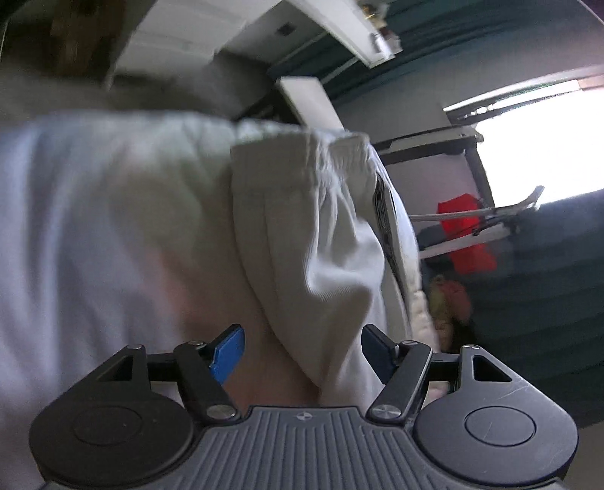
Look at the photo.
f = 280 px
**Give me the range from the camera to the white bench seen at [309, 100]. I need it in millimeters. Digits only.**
943

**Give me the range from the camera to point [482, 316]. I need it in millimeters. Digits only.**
1418

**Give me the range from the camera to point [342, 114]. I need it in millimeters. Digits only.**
1569

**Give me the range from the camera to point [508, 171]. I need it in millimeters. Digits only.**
1274

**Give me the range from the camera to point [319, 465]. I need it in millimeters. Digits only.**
45

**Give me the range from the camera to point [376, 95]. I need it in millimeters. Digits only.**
1437

